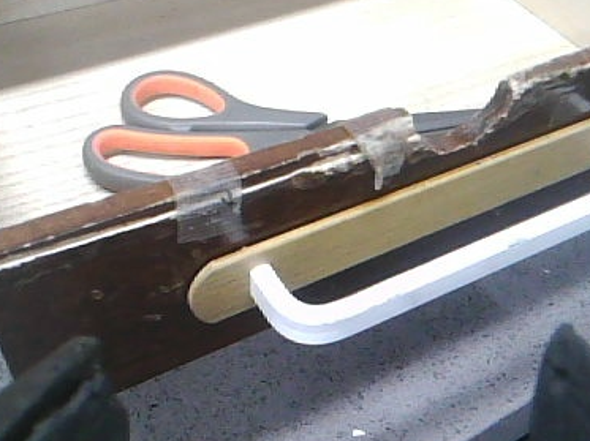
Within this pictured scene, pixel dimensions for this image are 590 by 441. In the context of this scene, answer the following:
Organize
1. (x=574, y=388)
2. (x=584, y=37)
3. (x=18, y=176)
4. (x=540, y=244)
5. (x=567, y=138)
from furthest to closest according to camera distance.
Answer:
(x=584, y=37), (x=18, y=176), (x=567, y=138), (x=540, y=244), (x=574, y=388)

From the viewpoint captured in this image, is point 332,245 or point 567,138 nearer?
point 332,245

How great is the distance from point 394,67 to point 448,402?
16.8 centimetres

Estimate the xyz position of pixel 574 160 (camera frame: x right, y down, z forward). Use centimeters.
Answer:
(10.7, -2.3, 29.4)

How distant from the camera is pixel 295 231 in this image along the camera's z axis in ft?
0.80

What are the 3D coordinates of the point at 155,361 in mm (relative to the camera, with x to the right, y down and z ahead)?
(-46, 47, 261)

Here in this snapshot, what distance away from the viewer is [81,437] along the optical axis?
3.83 inches

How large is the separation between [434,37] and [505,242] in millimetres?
175

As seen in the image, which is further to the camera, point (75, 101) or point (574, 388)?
point (75, 101)

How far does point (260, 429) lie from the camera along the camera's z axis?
0.38 meters

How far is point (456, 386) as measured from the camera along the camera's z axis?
38.9 centimetres

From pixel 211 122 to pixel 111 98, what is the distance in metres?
0.06

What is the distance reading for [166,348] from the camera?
0.849 feet

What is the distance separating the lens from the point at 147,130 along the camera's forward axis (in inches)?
12.92

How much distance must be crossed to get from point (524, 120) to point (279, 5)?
191 millimetres

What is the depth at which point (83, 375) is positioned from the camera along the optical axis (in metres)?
0.10

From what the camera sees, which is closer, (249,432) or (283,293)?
(283,293)

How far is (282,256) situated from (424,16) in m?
0.22

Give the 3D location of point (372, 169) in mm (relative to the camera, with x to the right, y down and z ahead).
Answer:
(25, -16, 244)

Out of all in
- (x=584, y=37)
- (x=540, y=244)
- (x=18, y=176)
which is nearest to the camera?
(x=540, y=244)

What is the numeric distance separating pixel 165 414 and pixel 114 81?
162mm

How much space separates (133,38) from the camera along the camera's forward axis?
0.40 m

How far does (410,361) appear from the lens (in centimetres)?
40.0
